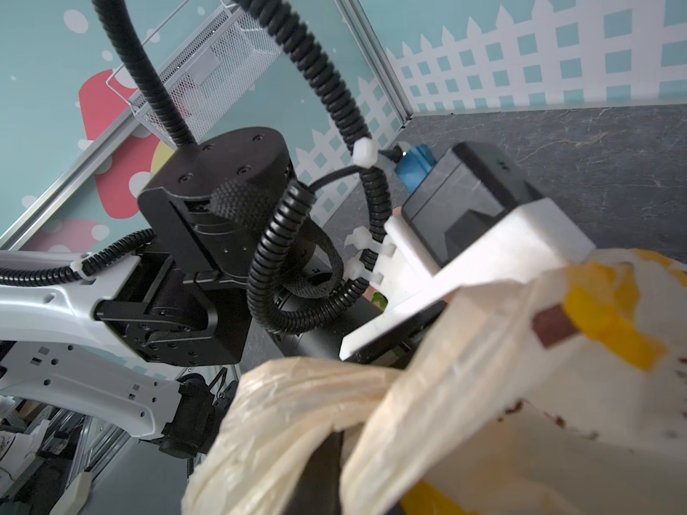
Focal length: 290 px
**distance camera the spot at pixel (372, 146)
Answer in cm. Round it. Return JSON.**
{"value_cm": 10}

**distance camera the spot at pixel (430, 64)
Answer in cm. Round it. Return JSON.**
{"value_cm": 63}

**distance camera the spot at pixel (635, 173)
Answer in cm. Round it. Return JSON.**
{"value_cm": 34}

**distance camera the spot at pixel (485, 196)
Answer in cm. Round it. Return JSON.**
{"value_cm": 8}

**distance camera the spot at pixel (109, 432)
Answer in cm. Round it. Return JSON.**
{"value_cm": 78}

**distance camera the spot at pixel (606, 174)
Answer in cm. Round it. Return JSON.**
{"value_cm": 36}

